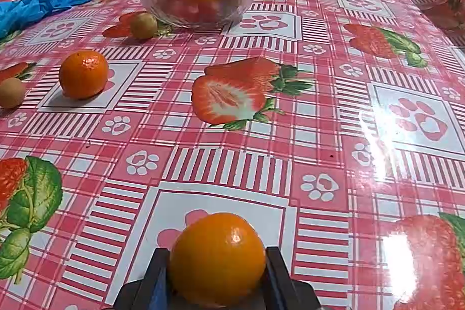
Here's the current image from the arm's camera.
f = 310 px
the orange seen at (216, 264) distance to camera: 9.7 cm.
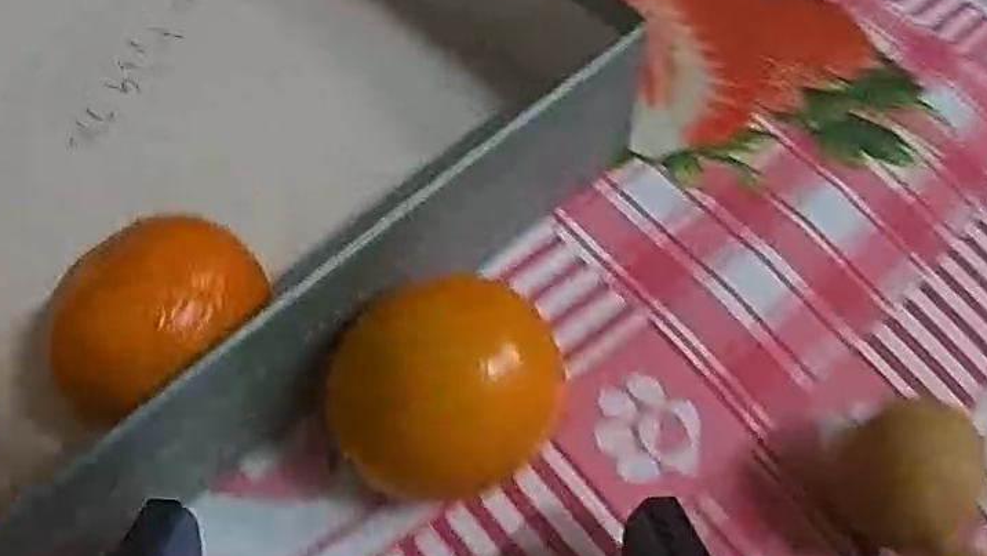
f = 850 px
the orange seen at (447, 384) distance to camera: 11.4 cm.
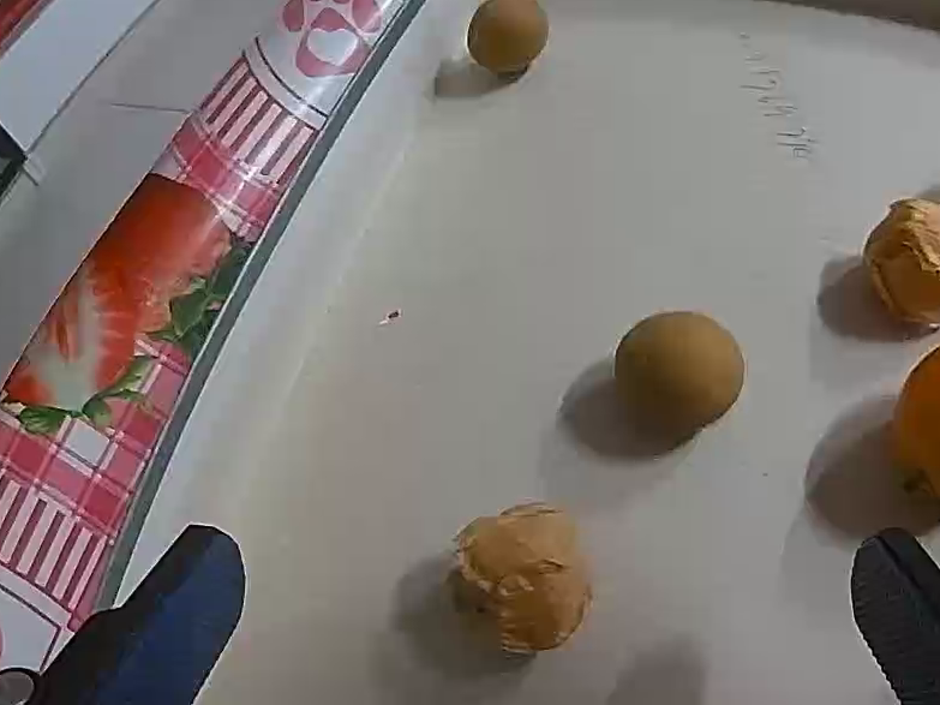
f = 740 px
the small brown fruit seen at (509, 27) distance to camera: 22.1 cm.
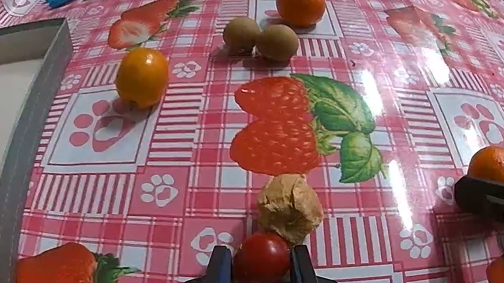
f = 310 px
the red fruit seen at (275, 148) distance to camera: 16.2 cm.
